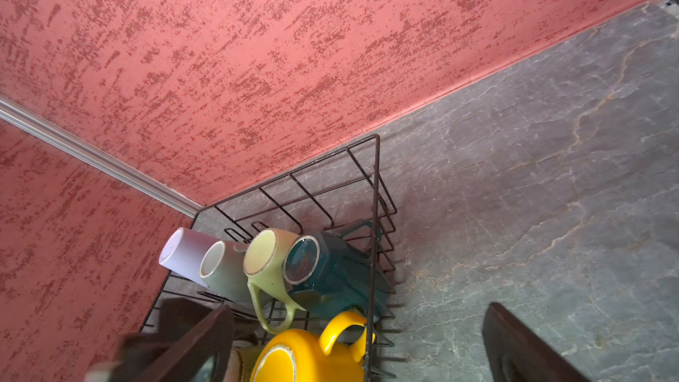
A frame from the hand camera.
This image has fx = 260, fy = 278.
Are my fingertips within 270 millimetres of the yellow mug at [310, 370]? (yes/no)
Yes
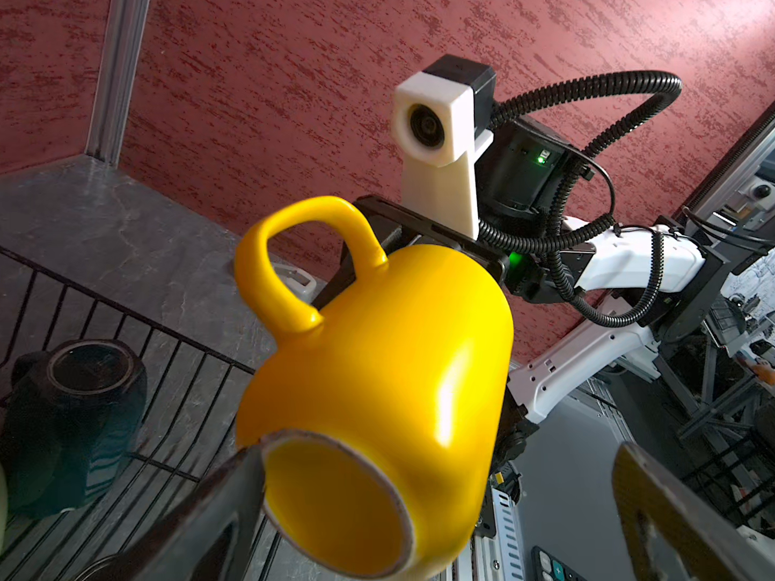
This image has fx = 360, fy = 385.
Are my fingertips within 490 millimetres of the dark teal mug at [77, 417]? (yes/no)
Yes
